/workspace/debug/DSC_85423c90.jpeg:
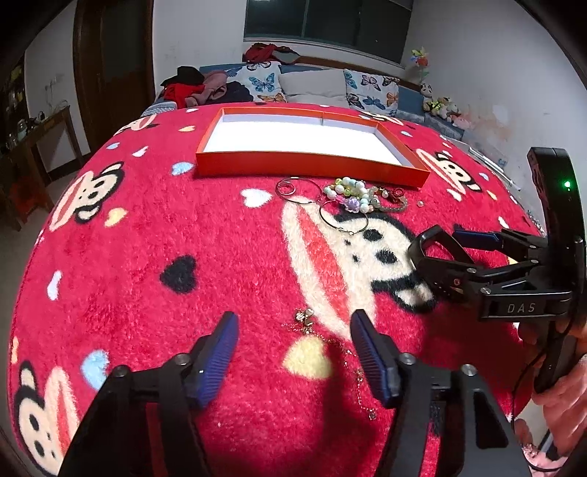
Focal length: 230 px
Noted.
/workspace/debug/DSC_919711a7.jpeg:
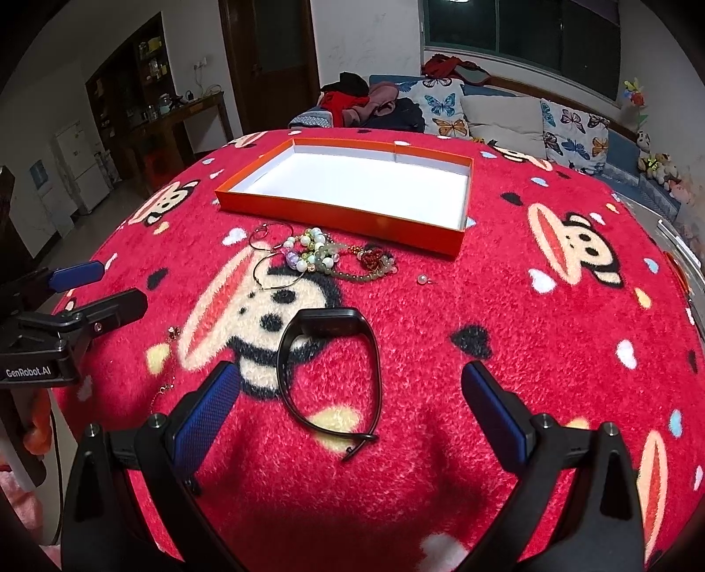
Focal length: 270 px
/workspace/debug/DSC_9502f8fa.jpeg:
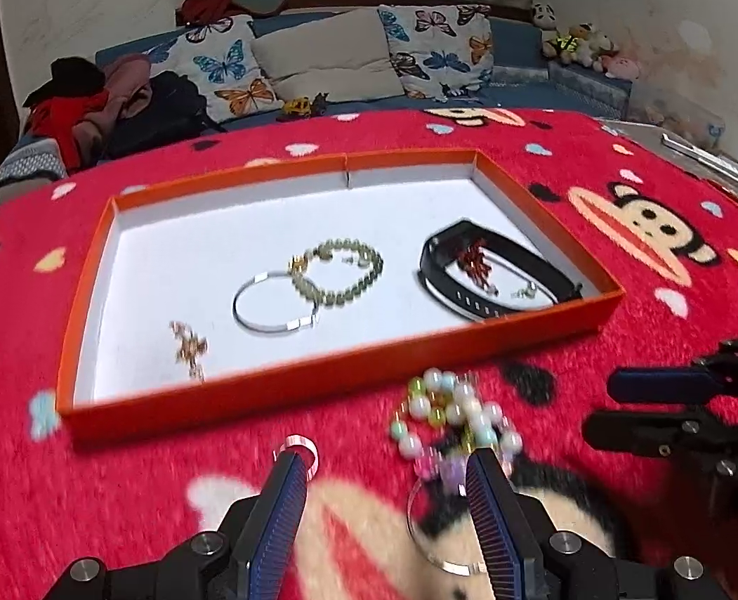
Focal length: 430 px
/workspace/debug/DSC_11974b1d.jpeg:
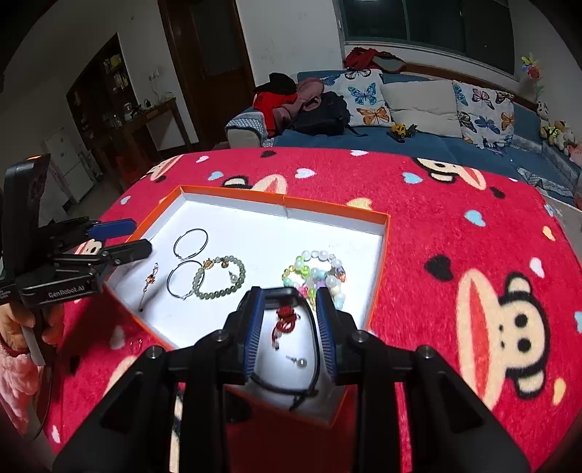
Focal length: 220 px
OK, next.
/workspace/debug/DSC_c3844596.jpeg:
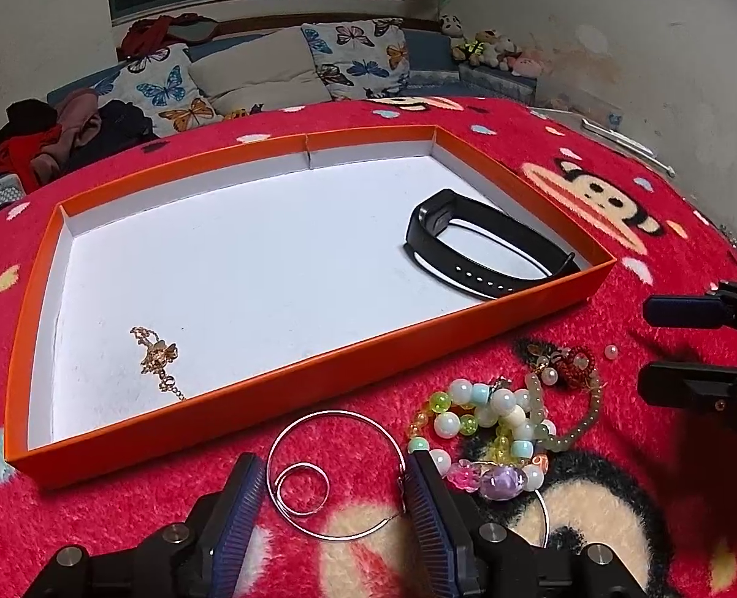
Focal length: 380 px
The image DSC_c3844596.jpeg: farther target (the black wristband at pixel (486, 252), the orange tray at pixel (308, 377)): black wristband
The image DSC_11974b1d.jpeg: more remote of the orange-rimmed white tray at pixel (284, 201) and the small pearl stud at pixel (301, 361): orange-rimmed white tray
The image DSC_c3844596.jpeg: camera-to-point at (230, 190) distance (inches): 10
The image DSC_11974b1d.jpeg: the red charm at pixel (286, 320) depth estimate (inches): 7
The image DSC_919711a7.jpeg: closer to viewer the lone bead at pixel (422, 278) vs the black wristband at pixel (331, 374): black wristband
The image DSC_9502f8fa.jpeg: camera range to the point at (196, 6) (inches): 56
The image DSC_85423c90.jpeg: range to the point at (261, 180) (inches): 9
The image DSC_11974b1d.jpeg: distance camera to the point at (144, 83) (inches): 69
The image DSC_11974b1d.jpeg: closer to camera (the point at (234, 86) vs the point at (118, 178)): point at (234, 86)
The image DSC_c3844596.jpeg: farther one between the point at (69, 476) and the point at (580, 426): point at (580, 426)
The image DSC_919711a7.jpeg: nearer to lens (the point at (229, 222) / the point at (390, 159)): point at (229, 222)
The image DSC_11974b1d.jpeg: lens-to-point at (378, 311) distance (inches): 7
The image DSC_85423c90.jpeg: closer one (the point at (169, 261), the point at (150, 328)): point at (150, 328)
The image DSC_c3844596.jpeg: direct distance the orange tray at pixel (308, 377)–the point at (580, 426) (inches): 5
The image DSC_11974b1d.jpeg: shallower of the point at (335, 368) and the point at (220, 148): point at (335, 368)
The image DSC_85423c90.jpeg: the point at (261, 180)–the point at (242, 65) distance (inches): 71
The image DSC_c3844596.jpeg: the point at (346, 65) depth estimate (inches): 63
